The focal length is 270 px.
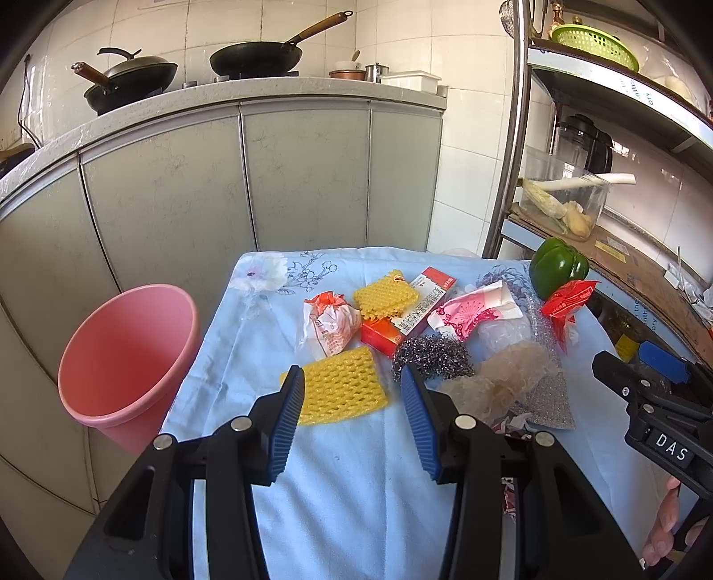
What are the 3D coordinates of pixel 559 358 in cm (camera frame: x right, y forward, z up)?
(22.7, 24.0, -6.2)

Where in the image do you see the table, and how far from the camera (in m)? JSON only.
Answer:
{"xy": [357, 491], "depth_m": 0.155}

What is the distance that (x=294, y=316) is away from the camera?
28.9 cm

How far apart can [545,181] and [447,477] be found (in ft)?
2.187

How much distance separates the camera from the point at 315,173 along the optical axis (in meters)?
0.686

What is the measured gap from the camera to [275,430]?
76 mm

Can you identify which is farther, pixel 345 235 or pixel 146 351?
pixel 345 235

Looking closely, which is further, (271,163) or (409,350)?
(271,163)

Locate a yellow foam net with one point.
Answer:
(341, 393)

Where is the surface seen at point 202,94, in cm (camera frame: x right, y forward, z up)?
(-31.6, 38.1, 43.3)

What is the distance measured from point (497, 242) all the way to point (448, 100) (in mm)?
679

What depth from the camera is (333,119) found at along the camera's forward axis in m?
0.622

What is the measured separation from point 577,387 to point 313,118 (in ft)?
2.493

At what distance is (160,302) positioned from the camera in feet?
1.026

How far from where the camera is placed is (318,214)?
0.768 meters

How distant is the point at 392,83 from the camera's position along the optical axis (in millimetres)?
792

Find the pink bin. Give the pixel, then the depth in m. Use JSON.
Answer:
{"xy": [127, 362], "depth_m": 0.306}

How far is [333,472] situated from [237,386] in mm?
110

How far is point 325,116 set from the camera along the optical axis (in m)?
0.602

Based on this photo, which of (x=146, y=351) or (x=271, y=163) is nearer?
(x=146, y=351)
